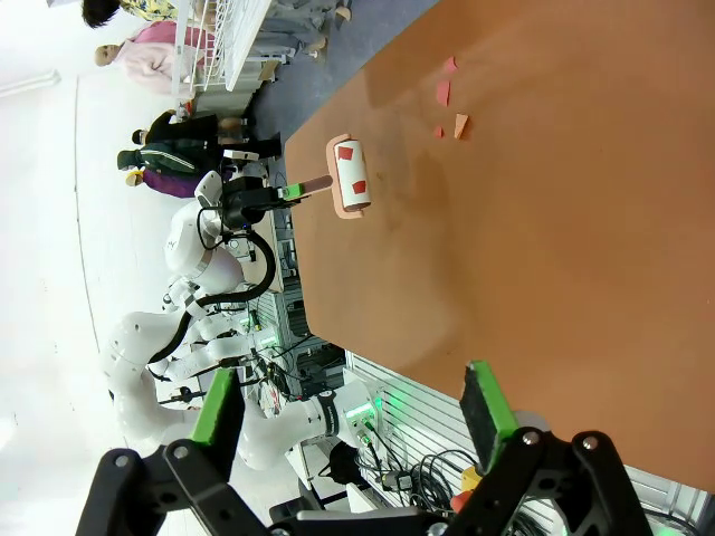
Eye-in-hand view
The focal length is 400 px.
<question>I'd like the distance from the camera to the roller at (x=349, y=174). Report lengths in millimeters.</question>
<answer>~610mm</answer>
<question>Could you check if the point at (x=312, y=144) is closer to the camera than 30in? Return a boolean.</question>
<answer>false</answer>
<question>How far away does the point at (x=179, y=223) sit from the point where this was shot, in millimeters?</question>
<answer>~732mm</answer>
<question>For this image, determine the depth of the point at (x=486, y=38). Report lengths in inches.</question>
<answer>~16.7in</answer>
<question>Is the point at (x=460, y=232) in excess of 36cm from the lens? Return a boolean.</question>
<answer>true</answer>
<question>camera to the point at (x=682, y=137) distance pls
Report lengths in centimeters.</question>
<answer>~24.7cm</answer>
